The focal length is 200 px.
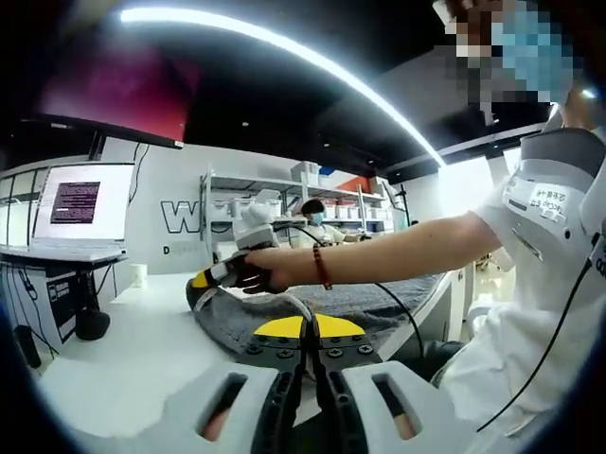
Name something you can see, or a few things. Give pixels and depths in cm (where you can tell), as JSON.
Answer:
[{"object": "laptop", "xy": [80, 208]}, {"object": "cup", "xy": [139, 274], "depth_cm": 52.3}, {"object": "towel", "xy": [369, 307]}, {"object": "table", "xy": [142, 350]}]

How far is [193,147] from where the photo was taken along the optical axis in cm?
262.5

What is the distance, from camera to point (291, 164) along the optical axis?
3916 mm

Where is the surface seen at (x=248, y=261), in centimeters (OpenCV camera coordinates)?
(-9.0, 5.4, 29.9)

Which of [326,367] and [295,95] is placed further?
[295,95]

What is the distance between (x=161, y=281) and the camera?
68.2cm

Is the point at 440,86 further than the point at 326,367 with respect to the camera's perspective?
Yes

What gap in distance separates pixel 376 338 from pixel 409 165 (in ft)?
20.378

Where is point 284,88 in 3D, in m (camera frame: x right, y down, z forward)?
(-0.308, -1.956, 2.333)

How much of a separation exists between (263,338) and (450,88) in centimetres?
395.8

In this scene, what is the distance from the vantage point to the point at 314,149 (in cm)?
388.3

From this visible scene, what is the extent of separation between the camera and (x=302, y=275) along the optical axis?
0.276 m

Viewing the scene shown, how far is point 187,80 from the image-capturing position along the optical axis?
43.8cm

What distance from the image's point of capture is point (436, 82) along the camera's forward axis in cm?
204.8

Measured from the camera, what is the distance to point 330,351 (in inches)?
2.71

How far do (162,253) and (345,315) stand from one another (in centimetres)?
278.7

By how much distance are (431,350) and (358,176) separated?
5.217 metres

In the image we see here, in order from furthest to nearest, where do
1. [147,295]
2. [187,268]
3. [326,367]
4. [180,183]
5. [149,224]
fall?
1. [180,183]
2. [149,224]
3. [187,268]
4. [147,295]
5. [326,367]
